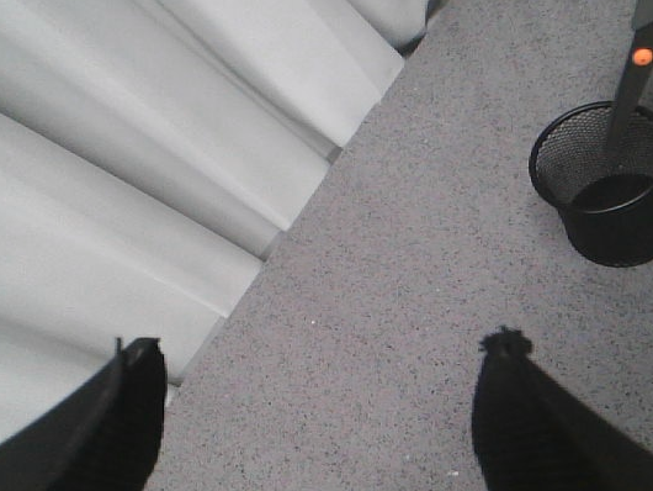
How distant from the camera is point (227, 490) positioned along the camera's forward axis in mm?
561

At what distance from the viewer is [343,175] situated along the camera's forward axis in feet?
2.16

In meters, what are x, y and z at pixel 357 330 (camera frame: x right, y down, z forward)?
(0.029, 0.077, 0.563)

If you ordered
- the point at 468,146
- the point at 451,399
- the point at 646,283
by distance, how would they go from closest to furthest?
1. the point at 646,283
2. the point at 451,399
3. the point at 468,146

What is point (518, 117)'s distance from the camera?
0.57 m

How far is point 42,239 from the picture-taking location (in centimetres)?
50.2

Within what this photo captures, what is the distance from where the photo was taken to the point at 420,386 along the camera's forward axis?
1.669ft

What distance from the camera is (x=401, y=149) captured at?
2.071 feet

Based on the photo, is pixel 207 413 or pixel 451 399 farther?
pixel 207 413

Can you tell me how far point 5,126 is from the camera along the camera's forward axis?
1.447 ft

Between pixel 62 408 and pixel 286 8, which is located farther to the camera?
pixel 286 8

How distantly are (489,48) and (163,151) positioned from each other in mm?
351

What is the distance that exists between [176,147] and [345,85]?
0.20 m

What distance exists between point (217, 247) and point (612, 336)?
363 mm

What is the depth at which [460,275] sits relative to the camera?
53.4cm

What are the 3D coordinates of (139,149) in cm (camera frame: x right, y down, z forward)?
(-16.7, -8.5, 53.9)
